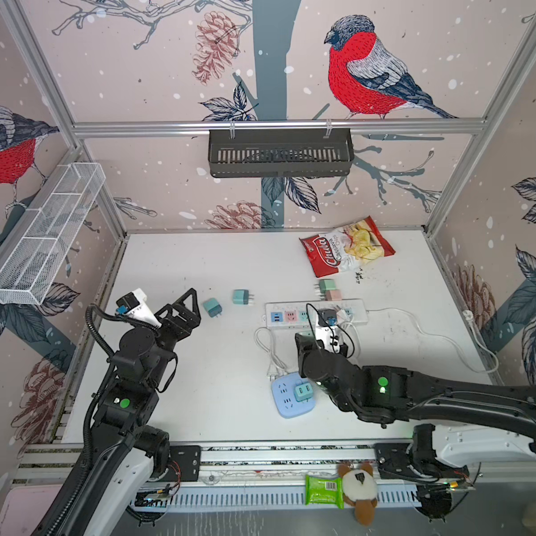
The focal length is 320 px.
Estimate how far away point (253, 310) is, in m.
1.02
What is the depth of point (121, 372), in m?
0.55
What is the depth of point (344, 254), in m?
1.10
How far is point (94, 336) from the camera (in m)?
0.51
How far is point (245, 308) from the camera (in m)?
1.02
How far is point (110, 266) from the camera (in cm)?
120.1
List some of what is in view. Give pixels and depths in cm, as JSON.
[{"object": "red cassava chips bag", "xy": [349, 246], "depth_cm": 110.5}]
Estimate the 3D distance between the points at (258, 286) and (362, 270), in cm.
36.2
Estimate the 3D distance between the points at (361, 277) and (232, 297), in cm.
43.9
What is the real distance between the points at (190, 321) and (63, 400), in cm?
53.6
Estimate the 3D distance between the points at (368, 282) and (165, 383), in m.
0.73
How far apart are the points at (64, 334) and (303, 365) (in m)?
0.78
